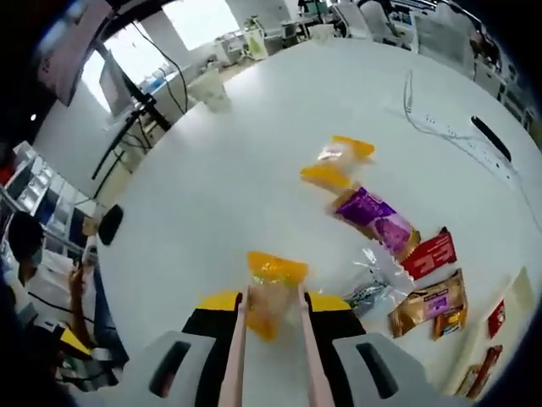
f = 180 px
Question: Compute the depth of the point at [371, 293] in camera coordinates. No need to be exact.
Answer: Around 11 cm.

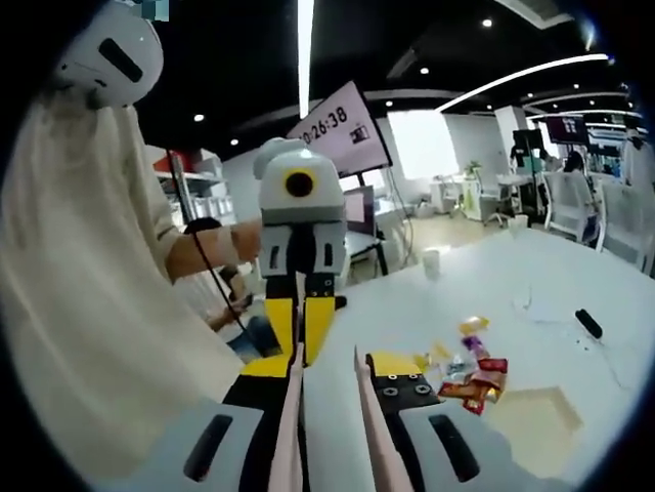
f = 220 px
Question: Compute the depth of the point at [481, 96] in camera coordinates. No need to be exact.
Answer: Around 316 cm.

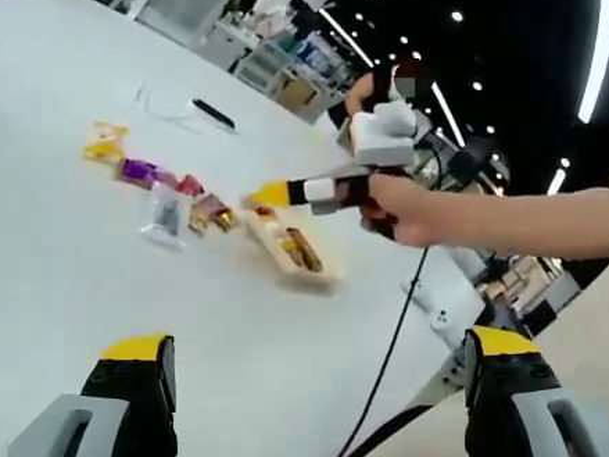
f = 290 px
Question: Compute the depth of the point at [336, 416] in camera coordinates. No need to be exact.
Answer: Around 29 cm.

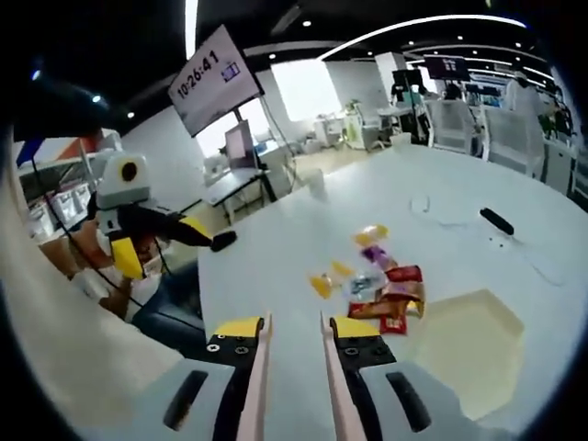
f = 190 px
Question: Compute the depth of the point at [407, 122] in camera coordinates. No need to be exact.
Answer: Around 312 cm.

